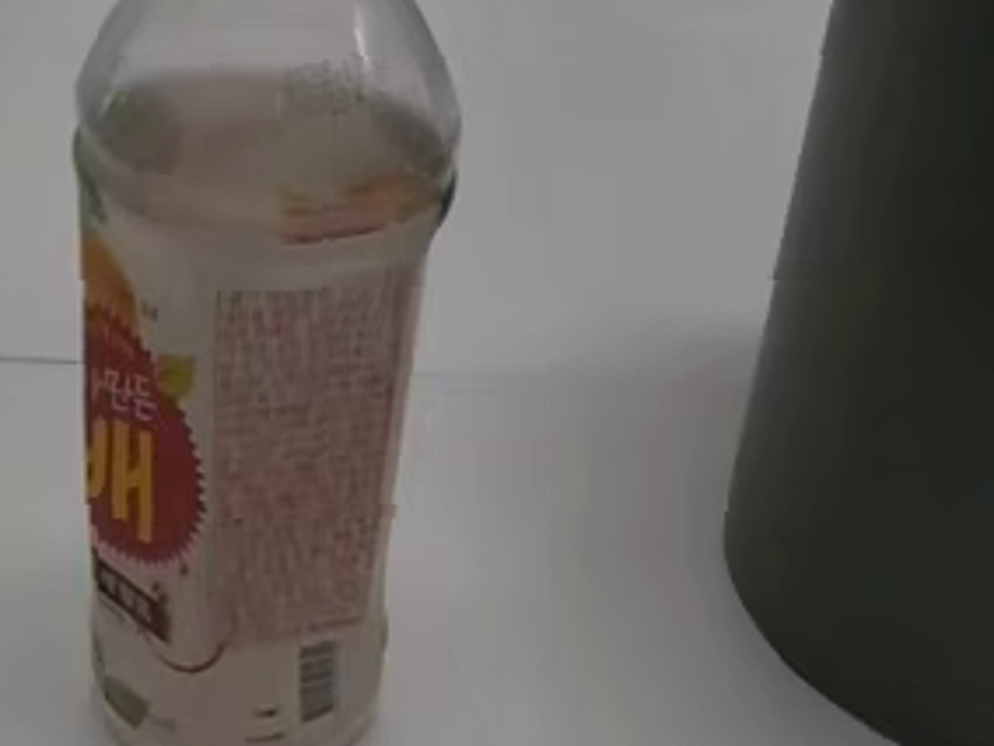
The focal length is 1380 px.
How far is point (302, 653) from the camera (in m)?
0.29
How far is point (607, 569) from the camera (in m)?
0.39
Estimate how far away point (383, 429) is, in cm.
26.7
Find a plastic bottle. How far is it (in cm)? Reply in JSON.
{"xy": [250, 274], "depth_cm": 23.0}
